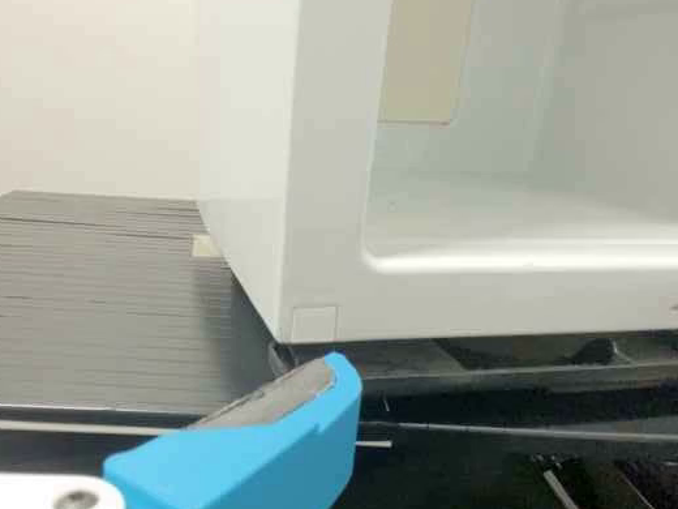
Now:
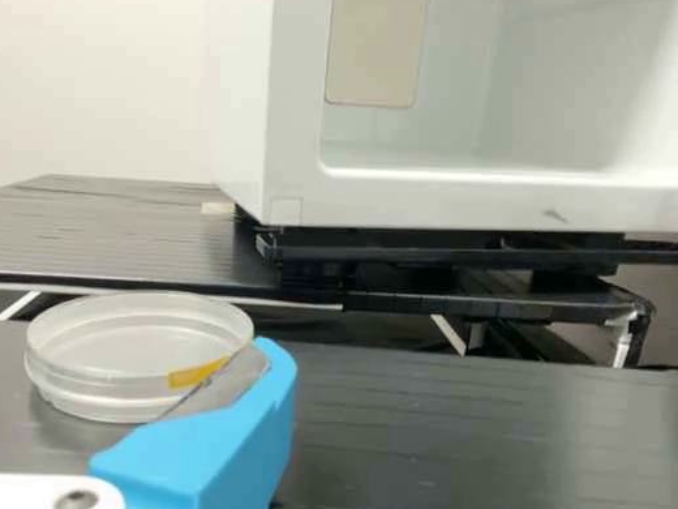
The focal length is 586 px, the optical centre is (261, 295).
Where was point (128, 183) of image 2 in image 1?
[107, 203]
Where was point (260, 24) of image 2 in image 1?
[273, 49]
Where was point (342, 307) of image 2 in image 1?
[390, 444]
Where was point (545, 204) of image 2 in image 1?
[677, 296]
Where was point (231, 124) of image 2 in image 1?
[229, 171]
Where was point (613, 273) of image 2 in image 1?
out of view
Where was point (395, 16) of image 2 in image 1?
[432, 12]
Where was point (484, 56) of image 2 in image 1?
[540, 61]
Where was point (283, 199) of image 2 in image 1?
[311, 307]
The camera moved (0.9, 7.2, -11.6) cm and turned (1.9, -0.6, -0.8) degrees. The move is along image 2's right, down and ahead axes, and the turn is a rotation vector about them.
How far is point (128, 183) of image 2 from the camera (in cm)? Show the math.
Match in image 1: (107, 203)
Lens distortion: small
Corrected for the turn = (107, 203) rotated by (-1.9, 0.6, 0.8) degrees = (115, 221)
Disparity in y = 221 − 183 = 38 px
Pixels from centre = 221 − 295 = -74 px
Depth = (focal length × move down − pixels from centre × move ahead) ÷ disparity = (586 × 7.2 − (-74) × (-11.6)) ÷ 38 = (4219.2 − 858.4) ÷ 38 = 3360.8 ÷ 38 = 88.4 cm
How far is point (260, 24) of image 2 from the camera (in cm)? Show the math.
Match in image 1: (273, 49)
Lens distortion: small
Corrected for the turn = (273, 49) rotated by (-1.9, 0.6, 0.8) degrees = (282, 72)
Disparity in y = 72 − 24 = 48 px
Pixels from centre = 72 − 295 = -223 px
Depth = (focal length × move down − pixels from centre × move ahead) ÷ disparity = (586 × 7.2 − (-223) × (-11.6)) ÷ 48 = (4219.2 − 2586.8) ÷ 48 = 1632.4 ÷ 48 = 34.0 cm
